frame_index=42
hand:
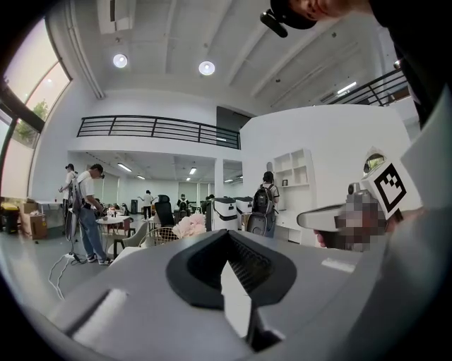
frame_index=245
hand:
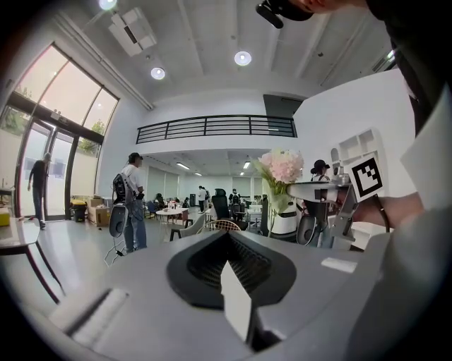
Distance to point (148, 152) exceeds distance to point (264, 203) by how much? 1.08 m.
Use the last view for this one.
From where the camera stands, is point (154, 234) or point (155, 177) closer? Point (154, 234).
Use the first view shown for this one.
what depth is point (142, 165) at 4.12 m.
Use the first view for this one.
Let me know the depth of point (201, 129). 3.59 m.
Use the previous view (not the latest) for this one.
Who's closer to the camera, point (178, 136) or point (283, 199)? Point (283, 199).
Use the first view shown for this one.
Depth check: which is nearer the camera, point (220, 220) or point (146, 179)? Point (220, 220).
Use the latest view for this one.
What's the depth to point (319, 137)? 2.08 m.
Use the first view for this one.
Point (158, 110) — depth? 3.07 m.
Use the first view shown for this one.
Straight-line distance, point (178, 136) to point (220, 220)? 2.97 m.
